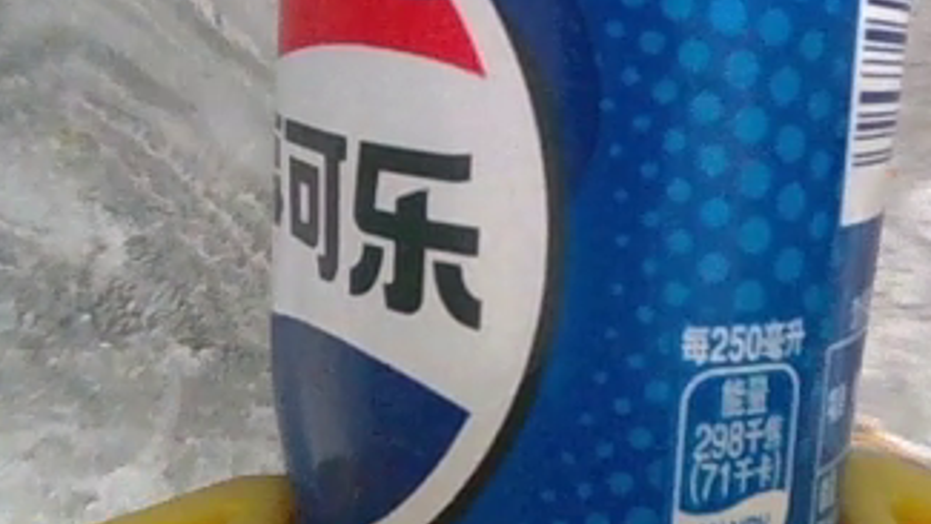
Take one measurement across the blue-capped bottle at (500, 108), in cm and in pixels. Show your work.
Physical span ≈ 3.7 cm
Opposite edges: (279, 108), (898, 108)
Apparent span = 898 - 279 = 619 px
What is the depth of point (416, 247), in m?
0.06
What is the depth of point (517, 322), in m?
0.06
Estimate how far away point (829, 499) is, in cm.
7.3
